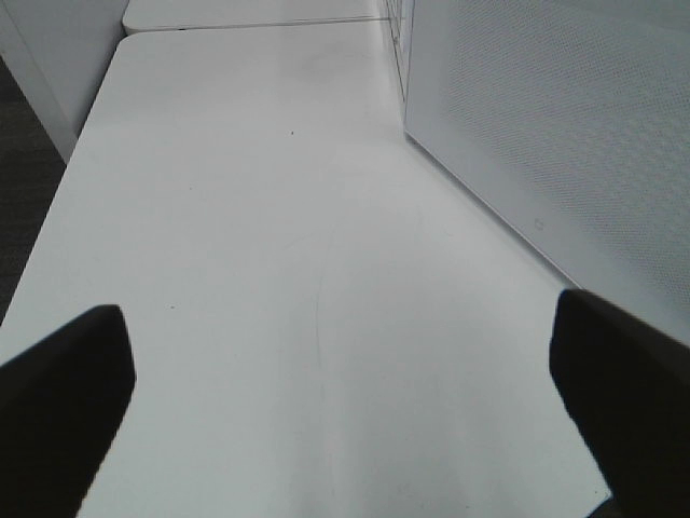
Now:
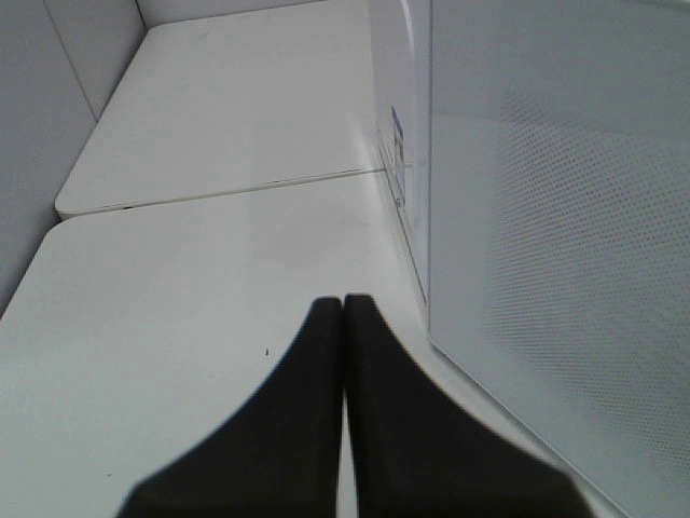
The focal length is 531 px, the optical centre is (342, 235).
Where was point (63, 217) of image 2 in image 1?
[128, 32]
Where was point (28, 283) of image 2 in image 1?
[111, 76]
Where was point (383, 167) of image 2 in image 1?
[388, 17]
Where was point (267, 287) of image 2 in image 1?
[293, 95]
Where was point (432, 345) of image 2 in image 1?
[408, 136]
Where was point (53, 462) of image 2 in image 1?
[151, 182]
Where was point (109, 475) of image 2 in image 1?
[189, 190]
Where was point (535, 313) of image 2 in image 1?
[466, 96]
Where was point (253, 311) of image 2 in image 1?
[282, 109]
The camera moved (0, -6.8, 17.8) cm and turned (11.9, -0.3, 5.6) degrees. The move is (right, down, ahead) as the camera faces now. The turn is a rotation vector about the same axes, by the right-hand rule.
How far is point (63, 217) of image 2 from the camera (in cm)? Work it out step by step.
Match in image 1: (128, 32)
Lens distortion: small
Without the rotation = (128, 32) rotated by (-11.9, 0.3, -5.6) degrees = (129, 171)
Disparity in x = 129 − 63 = 66 px
Pixels from centre = 129 − 342 = -213 px
Depth = (focal length × move right − pixels from centre × move ahead) ÷ disparity = (531 × 0 − (-213) × 17.8) ÷ 66 = (0 − (-3791.4)) ÷ 66 = 3791.4 ÷ 66 = 57.4 cm
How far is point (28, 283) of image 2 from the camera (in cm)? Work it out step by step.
Match in image 1: (111, 76)
Lens distortion: small
Without the rotation = (111, 76) rotated by (-11.9, 0.3, -5.6) degrees = (114, 213)
Disparity in x = 114 − 28 = 86 px
Pixels from centre = 114 − 342 = -228 px
Depth = (focal length × move right − pixels from centre × move ahead) ÷ disparity = (531 × 0 − (-228) × 17.8) ÷ 86 = (0 − (-4058.4)) ÷ 86 = 4058.4 ÷ 86 = 47.2 cm
